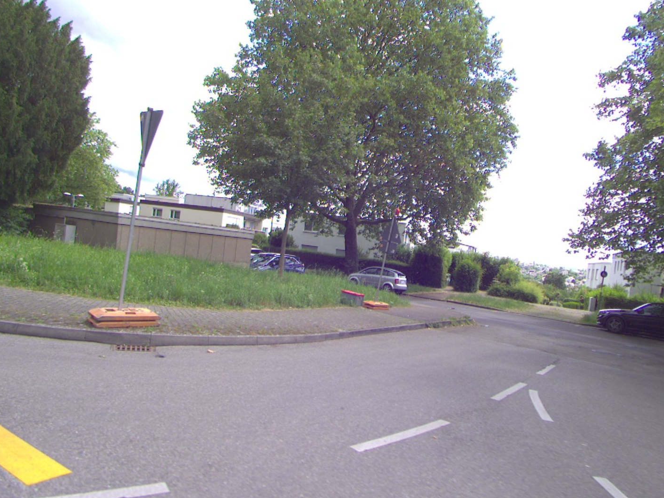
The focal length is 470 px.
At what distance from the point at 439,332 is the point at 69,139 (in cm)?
1430

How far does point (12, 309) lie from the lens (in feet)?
22.4

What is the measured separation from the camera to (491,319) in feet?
62.3

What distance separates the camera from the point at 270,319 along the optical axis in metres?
9.29

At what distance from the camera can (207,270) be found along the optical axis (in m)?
12.0

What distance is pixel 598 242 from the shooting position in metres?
23.0

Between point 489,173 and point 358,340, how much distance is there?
2429 centimetres

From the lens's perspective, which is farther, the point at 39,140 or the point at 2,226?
the point at 2,226

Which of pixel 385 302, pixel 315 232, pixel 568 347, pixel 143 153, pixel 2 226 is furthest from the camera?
pixel 315 232

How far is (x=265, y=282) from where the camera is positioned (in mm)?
12837

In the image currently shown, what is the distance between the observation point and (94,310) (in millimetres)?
7104

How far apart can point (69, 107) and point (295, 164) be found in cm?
954

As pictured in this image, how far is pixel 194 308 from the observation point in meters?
9.06

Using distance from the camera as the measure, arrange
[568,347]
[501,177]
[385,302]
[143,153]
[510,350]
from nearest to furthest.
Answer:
1. [143,153]
2. [510,350]
3. [568,347]
4. [385,302]
5. [501,177]

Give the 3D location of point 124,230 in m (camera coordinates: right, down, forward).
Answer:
(-6.89, -0.58, 16.19)

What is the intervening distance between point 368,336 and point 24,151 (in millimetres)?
13276

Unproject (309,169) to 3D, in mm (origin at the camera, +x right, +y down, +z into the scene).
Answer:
(-679, -2441, 14962)

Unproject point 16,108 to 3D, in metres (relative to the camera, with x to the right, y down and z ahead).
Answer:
(-9.87, -4.23, 15.53)

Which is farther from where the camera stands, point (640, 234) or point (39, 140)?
point (640, 234)

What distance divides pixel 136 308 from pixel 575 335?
15.3 metres

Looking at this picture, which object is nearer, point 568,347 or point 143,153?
point 143,153

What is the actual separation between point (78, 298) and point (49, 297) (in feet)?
1.30

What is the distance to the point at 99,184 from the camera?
216 feet
